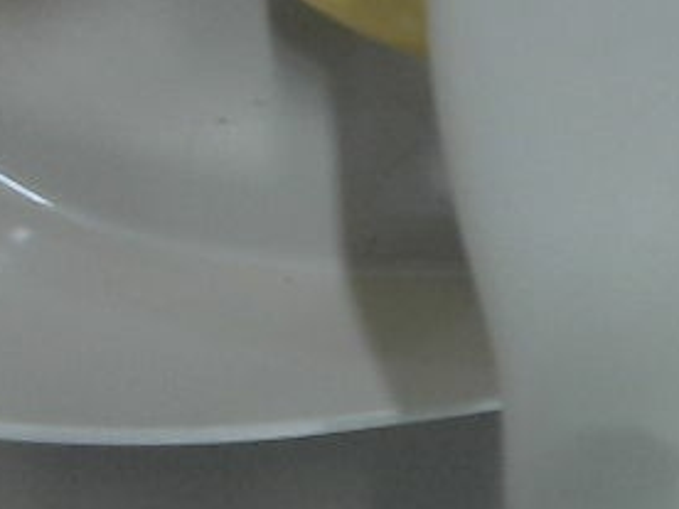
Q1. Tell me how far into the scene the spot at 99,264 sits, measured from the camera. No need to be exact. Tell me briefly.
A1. Roughly 225 mm.

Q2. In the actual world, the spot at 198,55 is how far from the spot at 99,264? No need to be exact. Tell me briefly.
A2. 45 mm or so.

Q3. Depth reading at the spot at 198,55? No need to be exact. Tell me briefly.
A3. 213 mm from the camera.

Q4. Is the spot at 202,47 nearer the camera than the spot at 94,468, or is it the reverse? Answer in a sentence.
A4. That's the spot at 202,47.

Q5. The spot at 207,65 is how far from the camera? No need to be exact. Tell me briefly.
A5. Estimated at 213 mm.

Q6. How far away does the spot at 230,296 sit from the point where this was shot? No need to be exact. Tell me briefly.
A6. 222 mm from the camera.

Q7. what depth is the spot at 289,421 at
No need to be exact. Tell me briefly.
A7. Estimated at 202 mm.

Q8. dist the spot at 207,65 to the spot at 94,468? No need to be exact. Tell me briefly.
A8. Around 95 mm.

